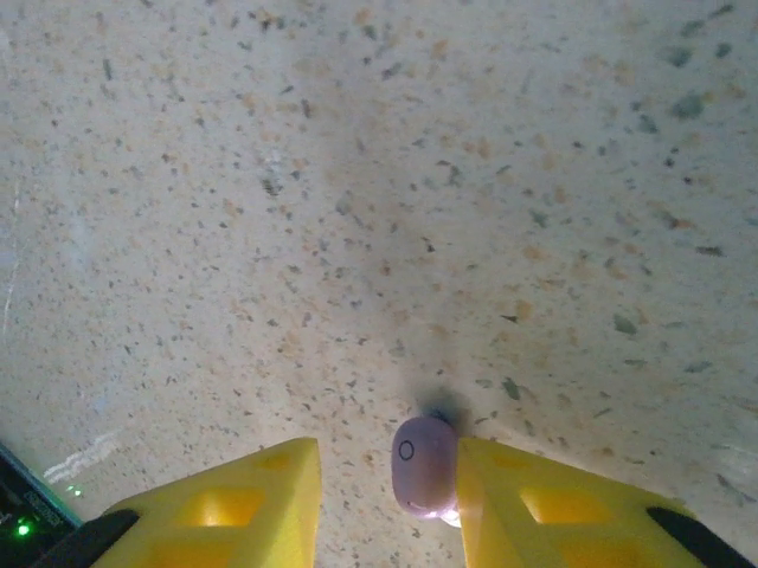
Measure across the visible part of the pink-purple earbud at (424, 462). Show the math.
Real size: about 2.2 cm
Opposite edges: (424, 415), (426, 518)
Size in the image = sqrt((426 - 424)^2 + (518 - 415)^2) = 103 px
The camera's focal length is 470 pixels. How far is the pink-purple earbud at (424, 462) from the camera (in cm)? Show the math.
Depth = focal length * real size / size in the image = 470 * 2.2 / 103 = 10.0 cm
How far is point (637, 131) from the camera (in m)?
0.07
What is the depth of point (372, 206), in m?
0.10
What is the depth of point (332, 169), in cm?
10.1
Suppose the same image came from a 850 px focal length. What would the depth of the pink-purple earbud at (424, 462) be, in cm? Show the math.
Depth = focal length * real size / size in the image = 850 * 2.2 / 103 = 18.2 cm
